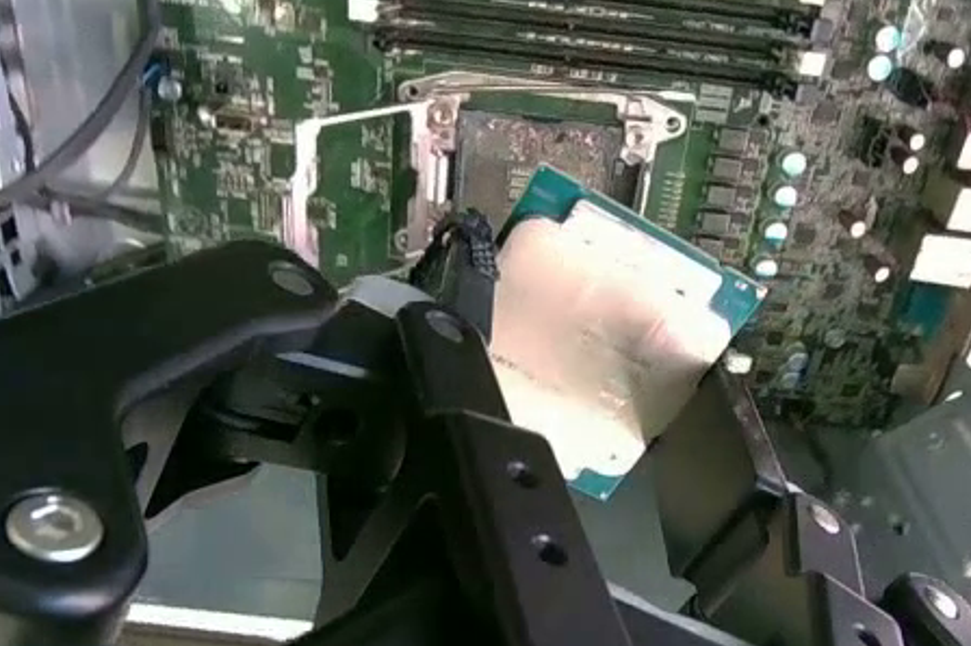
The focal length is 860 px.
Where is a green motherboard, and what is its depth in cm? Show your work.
Location: (382, 48)
Endpoints: (157, 154), (937, 154)
Size in pixels = 937 - 157 = 780 px
Real size ≈ 28.8 cm
Distance from the camera = focal length · real size / size in pixels = 860 · 28.8 / 780 = 31.8 cm
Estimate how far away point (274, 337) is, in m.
0.100
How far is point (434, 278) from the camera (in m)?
0.143
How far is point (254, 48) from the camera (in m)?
0.301
